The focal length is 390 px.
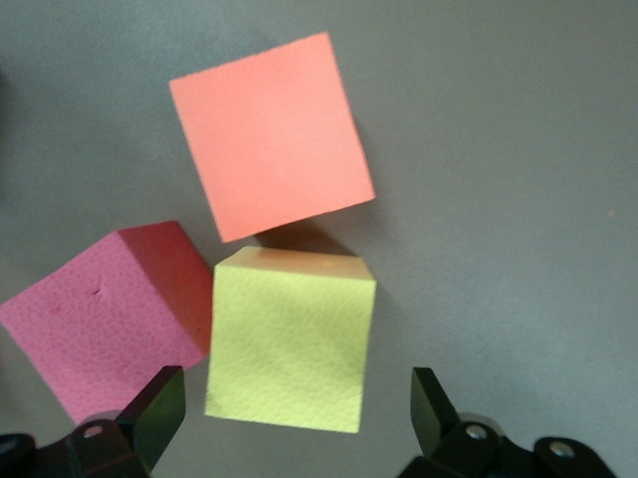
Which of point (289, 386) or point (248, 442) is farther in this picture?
point (248, 442)

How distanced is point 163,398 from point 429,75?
18.7 cm

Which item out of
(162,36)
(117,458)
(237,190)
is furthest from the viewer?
(162,36)

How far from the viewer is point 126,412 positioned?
0.383 feet

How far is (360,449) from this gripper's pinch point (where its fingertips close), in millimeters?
80

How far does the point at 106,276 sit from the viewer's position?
145 millimetres

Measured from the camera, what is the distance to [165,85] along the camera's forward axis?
0.643 feet

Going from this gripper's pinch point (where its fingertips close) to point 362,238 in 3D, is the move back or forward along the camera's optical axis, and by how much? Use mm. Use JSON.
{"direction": "forward", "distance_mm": 39}

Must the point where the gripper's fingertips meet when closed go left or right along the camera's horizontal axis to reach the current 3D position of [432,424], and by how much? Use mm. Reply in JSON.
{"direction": "right", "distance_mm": 45}

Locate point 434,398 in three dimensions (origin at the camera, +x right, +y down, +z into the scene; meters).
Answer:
(0.036, 0.050, 0.124)

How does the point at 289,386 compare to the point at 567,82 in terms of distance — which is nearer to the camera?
the point at 289,386

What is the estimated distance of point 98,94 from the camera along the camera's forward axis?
19.7 cm

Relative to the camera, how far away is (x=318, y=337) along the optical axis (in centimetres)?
14.5

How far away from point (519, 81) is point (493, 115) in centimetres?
2.1

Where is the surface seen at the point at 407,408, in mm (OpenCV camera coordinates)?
(47, 92, 212)

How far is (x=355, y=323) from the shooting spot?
0.474 ft

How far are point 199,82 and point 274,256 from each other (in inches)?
3.12

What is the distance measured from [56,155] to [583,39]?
0.276m

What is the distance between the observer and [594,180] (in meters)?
0.199

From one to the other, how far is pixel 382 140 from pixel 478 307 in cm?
10.2

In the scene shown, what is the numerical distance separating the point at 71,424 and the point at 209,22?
0.754ft

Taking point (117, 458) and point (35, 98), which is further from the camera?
point (35, 98)

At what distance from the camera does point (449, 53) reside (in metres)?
0.193

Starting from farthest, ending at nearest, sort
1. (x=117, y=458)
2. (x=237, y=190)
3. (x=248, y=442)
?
(x=248, y=442) → (x=237, y=190) → (x=117, y=458)

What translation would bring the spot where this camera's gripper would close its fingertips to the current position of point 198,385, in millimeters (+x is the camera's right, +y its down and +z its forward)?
(-58, 17, 48)

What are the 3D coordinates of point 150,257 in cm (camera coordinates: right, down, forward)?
(-7.0, 0.6, 15.6)

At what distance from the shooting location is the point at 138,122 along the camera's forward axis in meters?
0.198
